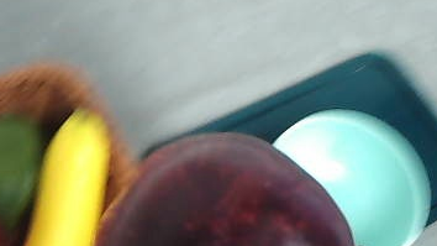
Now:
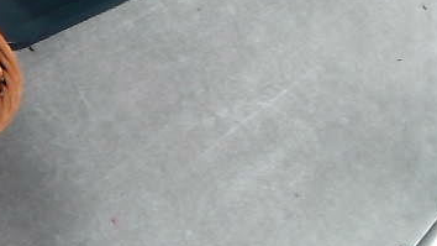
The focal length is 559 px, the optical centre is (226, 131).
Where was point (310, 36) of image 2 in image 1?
out of view
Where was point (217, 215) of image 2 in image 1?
out of view
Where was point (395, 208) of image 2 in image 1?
out of view
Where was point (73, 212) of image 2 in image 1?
out of view
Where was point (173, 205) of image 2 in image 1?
out of view
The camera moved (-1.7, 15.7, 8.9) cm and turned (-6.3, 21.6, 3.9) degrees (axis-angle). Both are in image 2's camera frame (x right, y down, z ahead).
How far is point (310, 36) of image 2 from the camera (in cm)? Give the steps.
Match in image 1: out of view, so can't triangulate
Depth ≈ 42.9 cm
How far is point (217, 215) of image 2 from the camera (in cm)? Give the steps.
Match in image 1: out of view, so can't triangulate
Depth ≈ 34.0 cm
